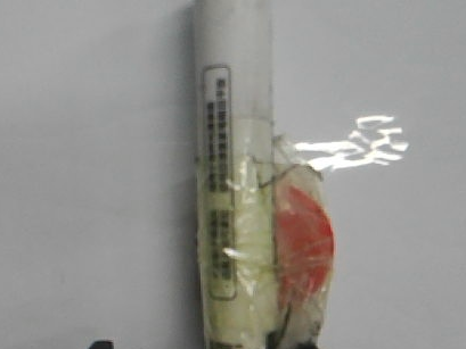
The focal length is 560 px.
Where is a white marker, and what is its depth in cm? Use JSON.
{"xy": [233, 0], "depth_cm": 10.2}
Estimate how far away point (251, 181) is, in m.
0.106
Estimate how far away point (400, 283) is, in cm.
13.9
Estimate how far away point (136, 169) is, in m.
0.131
